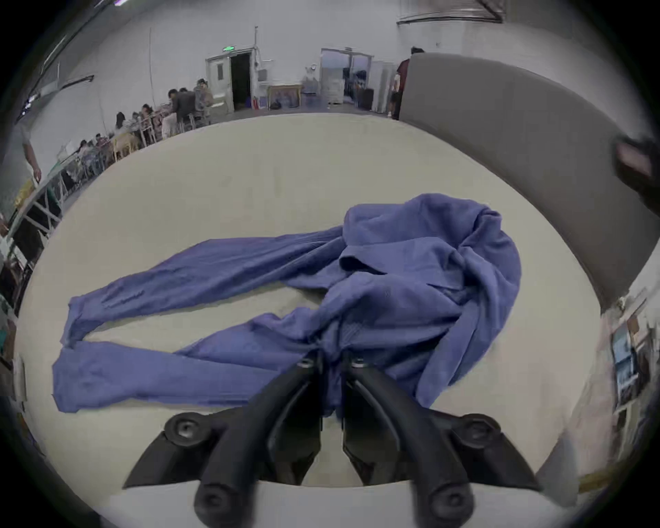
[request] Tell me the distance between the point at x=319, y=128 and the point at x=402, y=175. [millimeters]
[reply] 442
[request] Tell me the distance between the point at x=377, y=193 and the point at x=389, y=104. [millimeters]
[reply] 6734
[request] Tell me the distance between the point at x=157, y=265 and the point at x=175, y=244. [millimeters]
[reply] 39
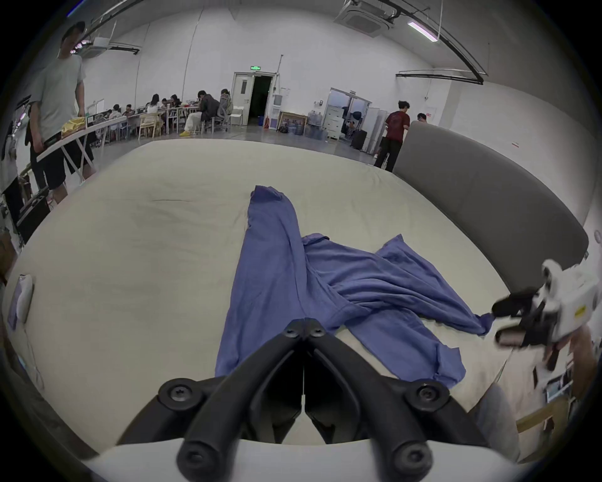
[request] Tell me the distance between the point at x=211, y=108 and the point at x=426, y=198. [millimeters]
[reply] 4688
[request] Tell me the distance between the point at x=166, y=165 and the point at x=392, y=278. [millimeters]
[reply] 874
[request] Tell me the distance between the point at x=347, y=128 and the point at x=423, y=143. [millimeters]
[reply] 7064
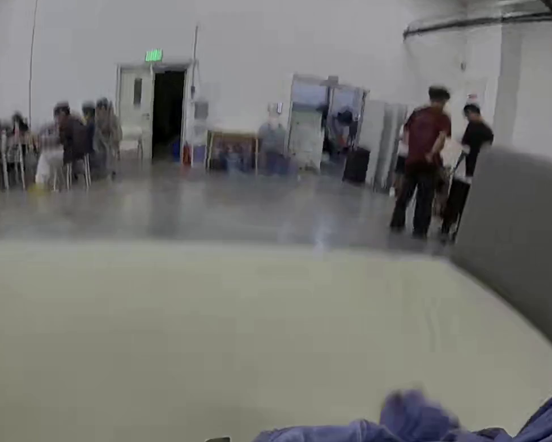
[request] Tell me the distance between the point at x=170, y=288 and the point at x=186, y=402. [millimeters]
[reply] 352
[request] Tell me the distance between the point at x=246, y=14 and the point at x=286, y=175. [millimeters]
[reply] 3496
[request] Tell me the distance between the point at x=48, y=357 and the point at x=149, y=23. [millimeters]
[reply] 6960
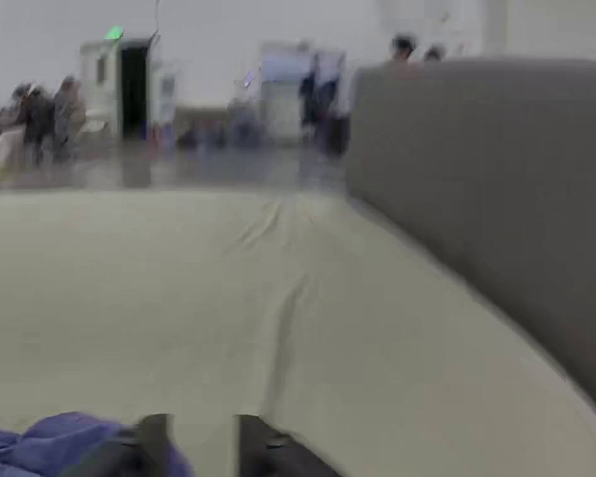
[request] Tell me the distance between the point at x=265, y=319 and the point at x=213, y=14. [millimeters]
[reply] 7087
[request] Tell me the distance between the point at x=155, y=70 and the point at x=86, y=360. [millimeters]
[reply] 6917
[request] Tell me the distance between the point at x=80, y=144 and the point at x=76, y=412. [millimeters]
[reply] 6504
